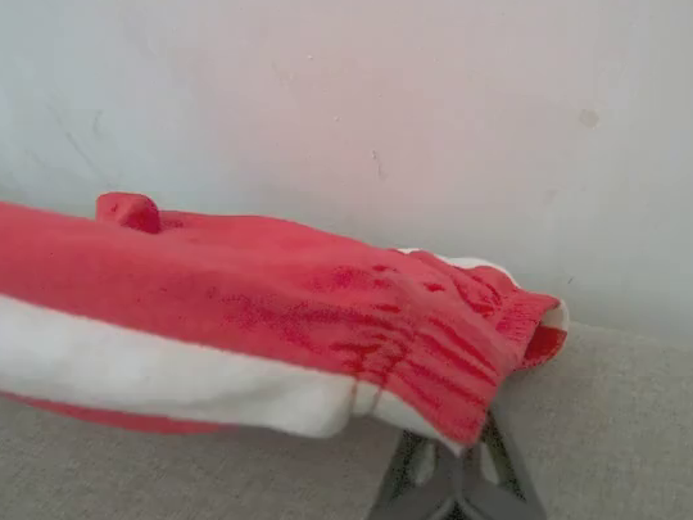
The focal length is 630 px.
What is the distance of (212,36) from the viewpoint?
37.0cm

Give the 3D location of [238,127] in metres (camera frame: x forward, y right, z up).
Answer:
(0.410, -0.064, 0.079)

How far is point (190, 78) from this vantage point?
40.1cm

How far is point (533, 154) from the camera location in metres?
0.316

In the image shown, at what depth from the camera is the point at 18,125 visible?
1.719 ft

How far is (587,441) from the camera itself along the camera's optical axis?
0.225 metres

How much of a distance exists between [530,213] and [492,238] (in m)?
0.033

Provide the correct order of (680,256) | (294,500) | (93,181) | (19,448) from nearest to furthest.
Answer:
(294,500) < (19,448) < (680,256) < (93,181)

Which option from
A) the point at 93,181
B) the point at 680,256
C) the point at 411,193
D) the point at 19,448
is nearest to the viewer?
the point at 19,448

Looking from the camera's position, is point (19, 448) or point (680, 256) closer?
point (19, 448)

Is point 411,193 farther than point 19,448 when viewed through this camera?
Yes

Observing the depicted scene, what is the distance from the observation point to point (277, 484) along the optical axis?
0.232 meters

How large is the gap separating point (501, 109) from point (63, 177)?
377 millimetres

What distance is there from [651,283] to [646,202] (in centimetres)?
5.5

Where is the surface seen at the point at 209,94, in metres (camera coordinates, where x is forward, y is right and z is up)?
(0.402, -0.079, 0.096)

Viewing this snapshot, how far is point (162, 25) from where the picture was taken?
0.382 metres

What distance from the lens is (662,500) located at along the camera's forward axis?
0.199 m

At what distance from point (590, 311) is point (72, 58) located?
0.358 m

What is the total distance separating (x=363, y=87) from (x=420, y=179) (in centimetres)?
5.8

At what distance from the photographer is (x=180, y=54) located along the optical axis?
1.282 feet

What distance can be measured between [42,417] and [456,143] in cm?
22.8

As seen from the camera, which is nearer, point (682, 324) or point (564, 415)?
point (564, 415)

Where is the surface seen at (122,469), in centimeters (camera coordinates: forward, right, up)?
(25.0, -8.4, -7.9)
